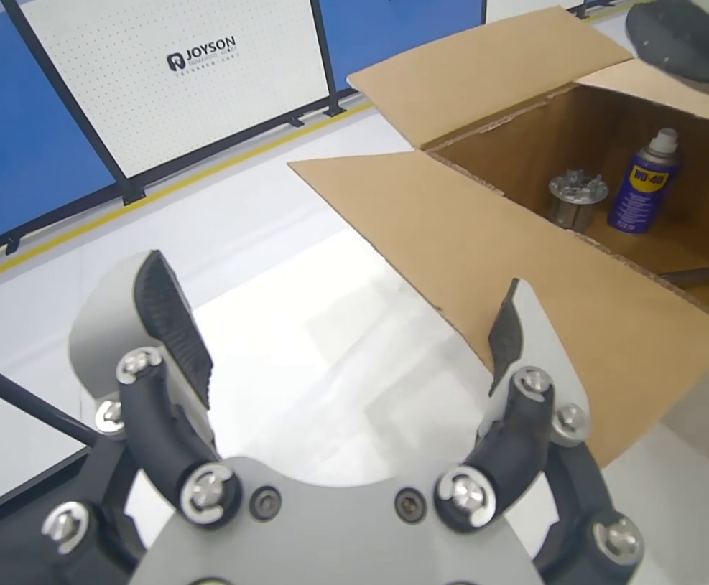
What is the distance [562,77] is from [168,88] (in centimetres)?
216.6

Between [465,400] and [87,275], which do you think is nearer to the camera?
[465,400]

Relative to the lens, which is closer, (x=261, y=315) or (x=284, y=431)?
(x=284, y=431)

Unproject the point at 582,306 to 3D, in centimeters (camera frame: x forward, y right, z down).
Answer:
(17.7, 11.5, 0.7)

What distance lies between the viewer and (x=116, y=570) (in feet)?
0.196

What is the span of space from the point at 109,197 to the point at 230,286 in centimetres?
130.3

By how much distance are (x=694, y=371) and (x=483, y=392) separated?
6.99 inches

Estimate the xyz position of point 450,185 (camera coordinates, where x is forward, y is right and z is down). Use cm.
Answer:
(24.0, 6.8, -7.6)

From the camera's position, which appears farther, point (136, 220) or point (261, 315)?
point (136, 220)

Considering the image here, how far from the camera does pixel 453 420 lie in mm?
305

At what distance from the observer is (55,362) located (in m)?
1.244

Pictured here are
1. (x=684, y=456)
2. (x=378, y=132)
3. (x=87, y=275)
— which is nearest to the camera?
(x=684, y=456)

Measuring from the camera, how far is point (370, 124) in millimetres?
2136

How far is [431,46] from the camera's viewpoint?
1.118 feet

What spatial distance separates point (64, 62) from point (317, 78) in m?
1.440

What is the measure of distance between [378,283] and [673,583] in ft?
1.094

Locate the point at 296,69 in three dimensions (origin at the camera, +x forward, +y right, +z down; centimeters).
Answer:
(209.5, -37.8, -145.8)

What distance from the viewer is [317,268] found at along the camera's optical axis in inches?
17.42

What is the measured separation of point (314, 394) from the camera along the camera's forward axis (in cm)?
33.7

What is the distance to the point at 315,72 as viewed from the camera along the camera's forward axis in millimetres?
2170

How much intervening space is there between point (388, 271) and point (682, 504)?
12.48 inches

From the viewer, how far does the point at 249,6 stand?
5.734 ft

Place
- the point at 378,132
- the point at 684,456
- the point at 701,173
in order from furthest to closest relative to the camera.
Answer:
1. the point at 378,132
2. the point at 701,173
3. the point at 684,456
